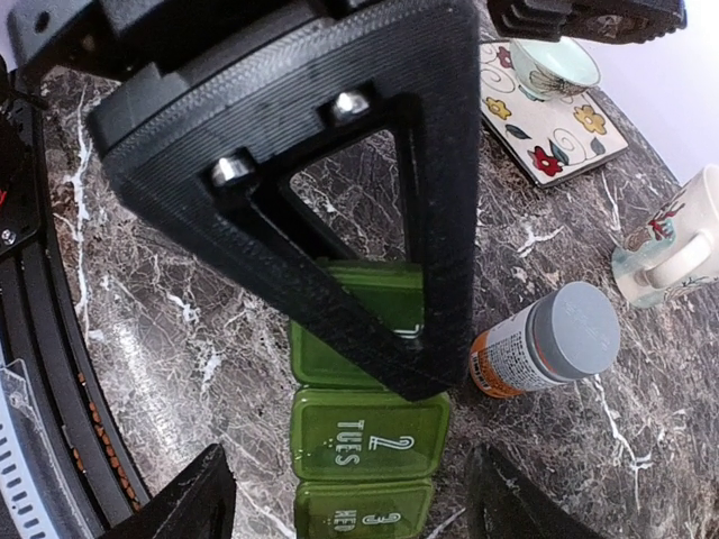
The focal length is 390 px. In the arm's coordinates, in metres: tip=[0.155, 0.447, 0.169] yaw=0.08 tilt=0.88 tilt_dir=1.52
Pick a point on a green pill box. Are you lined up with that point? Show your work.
Green pill box: at (383, 510)
Where the gripper would land if it went straight down: (350, 465)
Error right in the picture: about 0.011 m
Error up in the picture: about -0.015 m
Picture right, in the arm's axes = (cos(yaw), sin(yaw)) = (cos(0.08), sin(0.08)) = (0.997, 0.080)
Picture up, in the arm's axes = (-sin(yaw), cos(yaw)) = (-0.080, 0.997)
Move = error right * picture right + error up * picture up = 0.011 * (0.997, 0.080) + (-0.015) * (-0.080, 0.997) = (0.012, -0.014) m
New position = tip + move = (0.155, 0.447) + (0.012, -0.014) = (0.167, 0.433) m
Length of the move = sqrt(0.012^2 + (-0.014)^2) = 0.018 m
Lined up (within 0.02 m)? 0.018 < 0.02, so yes
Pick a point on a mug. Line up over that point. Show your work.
Mug: at (665, 261)
Where the gripper would land if it went straight down: (350, 465)
Error right in the picture: about 0.238 m
Error up in the picture: about 0.101 m
Picture right, in the arm's axes = (cos(yaw), sin(yaw)) = (cos(0.08), sin(0.08)) = (0.997, 0.080)
Picture up, in the arm's axes = (-sin(yaw), cos(yaw)) = (-0.080, 0.997)
Move = error right * picture right + error up * picture up = 0.238 * (0.997, 0.080) + 0.101 * (-0.080, 0.997) = (0.229, 0.120) m
New position = tip + move = (0.155, 0.447) + (0.229, 0.120) = (0.384, 0.567) m
Length of the move = sqrt(0.229^2 + 0.120^2) = 0.259 m
Lined up before the move (within 0.02 m)? 0.259 >= 0.02, so no
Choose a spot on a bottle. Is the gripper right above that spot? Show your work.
Bottle: at (563, 341)
Where the gripper would land if it went straight down: (350, 465)
Error right in the picture: about 0.114 m
Error up in the picture: about 0.045 m
Picture right, in the arm's axes = (cos(yaw), sin(yaw)) = (cos(0.08), sin(0.08)) = (0.997, 0.080)
Picture up, in the arm's axes = (-sin(yaw), cos(yaw)) = (-0.080, 0.997)
Move = error right * picture right + error up * picture up = 0.114 * (0.997, 0.080) + 0.045 * (-0.080, 0.997) = (0.110, 0.054) m
New position = tip + move = (0.155, 0.447) + (0.110, 0.054) = (0.265, 0.501) m
Length of the move = sqrt(0.110^2 + 0.054^2) = 0.123 m
Lined up (within 0.02 m)? 0.123 >= 0.02, so no
